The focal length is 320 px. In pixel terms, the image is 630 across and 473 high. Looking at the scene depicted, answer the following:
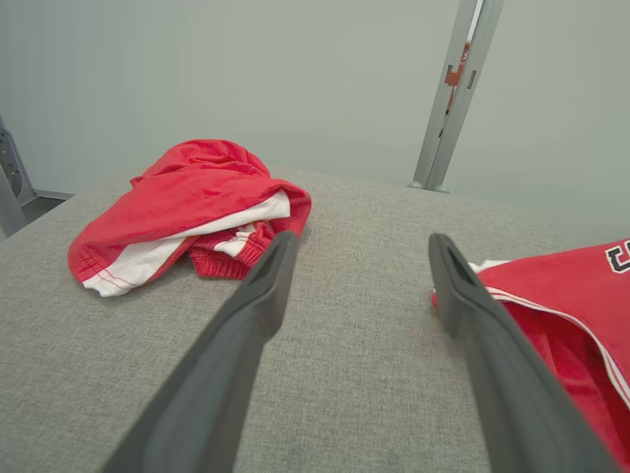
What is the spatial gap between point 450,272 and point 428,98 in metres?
0.661

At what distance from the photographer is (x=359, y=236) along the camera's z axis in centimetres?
30.9

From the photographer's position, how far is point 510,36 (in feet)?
1.803

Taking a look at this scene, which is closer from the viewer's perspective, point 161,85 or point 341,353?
point 341,353

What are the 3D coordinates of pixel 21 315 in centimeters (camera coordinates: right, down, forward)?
(-19.1, 5.2, 22.5)

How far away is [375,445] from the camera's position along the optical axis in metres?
0.169

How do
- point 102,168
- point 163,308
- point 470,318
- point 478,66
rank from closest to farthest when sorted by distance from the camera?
point 470,318
point 163,308
point 478,66
point 102,168

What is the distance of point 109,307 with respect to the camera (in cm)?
23.1

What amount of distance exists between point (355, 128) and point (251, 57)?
25.2 cm

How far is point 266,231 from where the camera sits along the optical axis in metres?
0.250

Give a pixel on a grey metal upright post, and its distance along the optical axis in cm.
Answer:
(451, 98), 63.2 cm

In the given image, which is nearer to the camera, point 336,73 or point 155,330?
point 155,330

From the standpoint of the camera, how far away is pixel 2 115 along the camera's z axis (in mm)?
770

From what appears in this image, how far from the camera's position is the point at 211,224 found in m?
0.237

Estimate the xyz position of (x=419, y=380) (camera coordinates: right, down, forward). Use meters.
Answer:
(0.065, 0.090, 0.196)

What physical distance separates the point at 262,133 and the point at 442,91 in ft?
1.305

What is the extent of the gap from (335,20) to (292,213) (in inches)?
19.56

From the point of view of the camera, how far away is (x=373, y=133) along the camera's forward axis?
27.33 inches
